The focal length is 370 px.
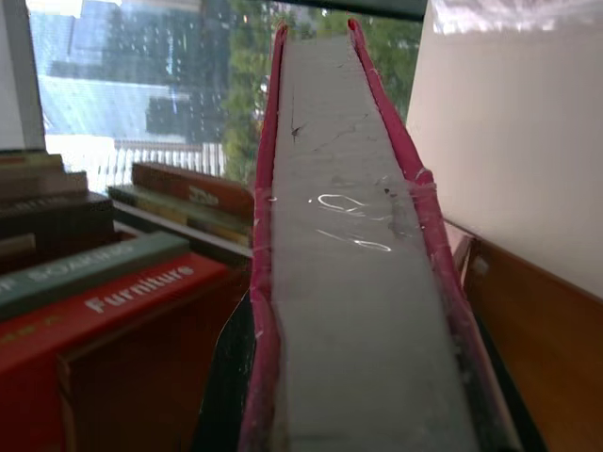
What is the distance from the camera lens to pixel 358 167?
8.7 centimetres

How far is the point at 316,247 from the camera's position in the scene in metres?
0.072

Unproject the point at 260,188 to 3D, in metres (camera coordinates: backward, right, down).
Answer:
(-0.084, -0.009, -0.009)

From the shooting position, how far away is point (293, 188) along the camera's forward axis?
0.084m

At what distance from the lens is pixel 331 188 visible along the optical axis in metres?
0.082

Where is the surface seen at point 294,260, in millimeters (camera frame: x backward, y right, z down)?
(-71, -1, 6)

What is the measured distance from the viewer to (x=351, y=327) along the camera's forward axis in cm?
6.3

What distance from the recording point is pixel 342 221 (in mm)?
75

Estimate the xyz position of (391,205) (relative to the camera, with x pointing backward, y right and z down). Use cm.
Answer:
(-7.7, 1.9, -0.5)

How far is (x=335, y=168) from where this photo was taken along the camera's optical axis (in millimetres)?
88

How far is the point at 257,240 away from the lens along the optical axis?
74mm

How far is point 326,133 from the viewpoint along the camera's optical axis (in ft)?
0.327

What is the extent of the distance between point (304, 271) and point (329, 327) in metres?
0.011

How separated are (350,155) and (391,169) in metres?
0.011

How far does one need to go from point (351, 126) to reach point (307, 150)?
16 mm
